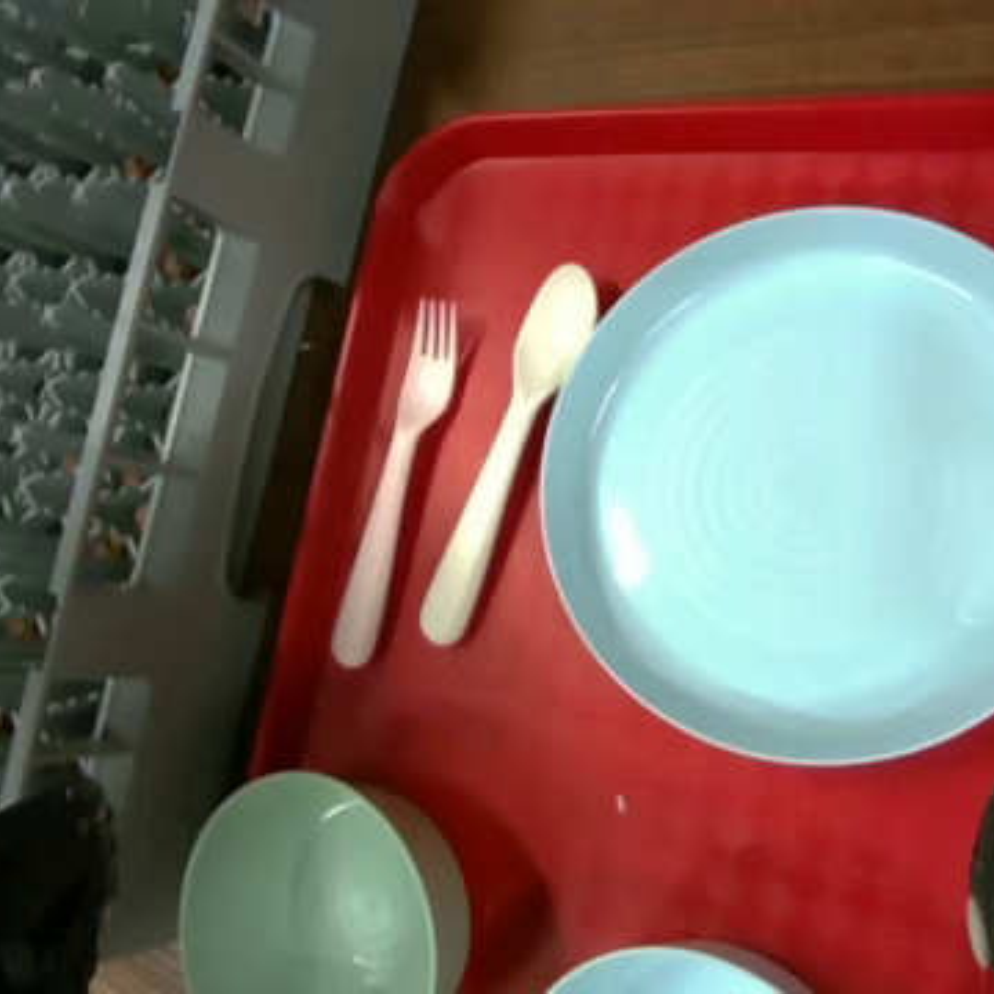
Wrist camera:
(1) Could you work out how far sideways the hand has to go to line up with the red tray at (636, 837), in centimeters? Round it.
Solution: 3 cm right
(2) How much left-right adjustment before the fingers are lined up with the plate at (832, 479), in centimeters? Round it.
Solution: 10 cm right
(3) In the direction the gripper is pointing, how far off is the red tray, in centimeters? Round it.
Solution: 17 cm
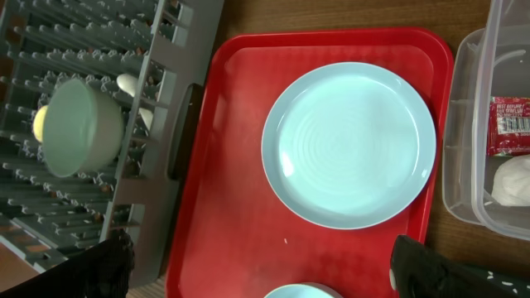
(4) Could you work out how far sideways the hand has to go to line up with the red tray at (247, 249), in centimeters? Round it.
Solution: 2 cm left
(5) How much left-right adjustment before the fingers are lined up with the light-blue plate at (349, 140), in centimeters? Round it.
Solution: 10 cm right
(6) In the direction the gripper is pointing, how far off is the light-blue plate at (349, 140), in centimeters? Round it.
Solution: 21 cm
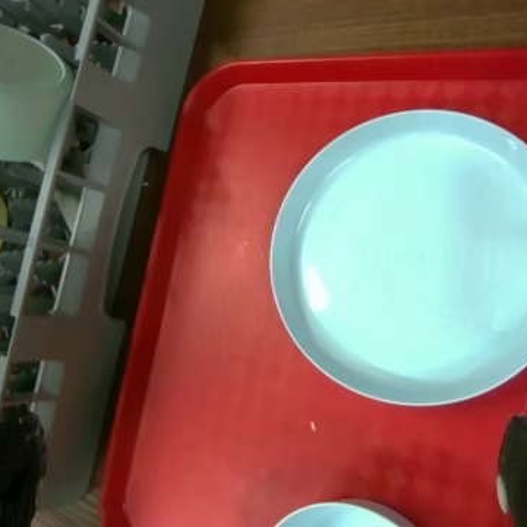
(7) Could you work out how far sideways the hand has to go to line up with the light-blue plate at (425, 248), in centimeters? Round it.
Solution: 10 cm right
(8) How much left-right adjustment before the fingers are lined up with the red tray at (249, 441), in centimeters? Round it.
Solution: 2 cm left
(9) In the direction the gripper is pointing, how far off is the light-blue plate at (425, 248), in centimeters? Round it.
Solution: 21 cm
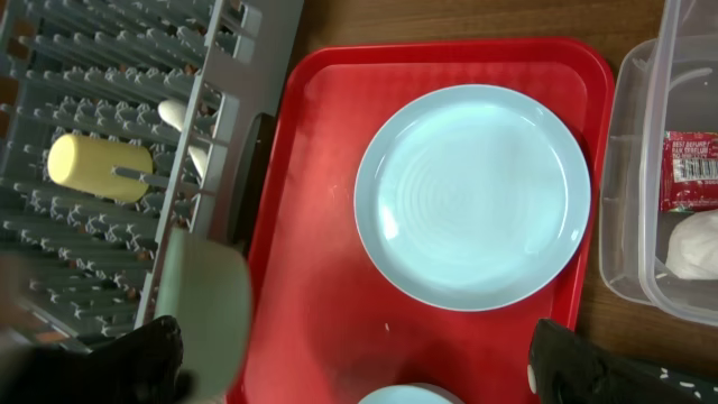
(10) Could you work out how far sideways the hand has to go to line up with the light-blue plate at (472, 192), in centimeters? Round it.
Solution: 10 cm right
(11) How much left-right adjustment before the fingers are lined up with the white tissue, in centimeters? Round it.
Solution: 20 cm right
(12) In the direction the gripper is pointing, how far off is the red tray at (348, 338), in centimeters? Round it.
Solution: 18 cm
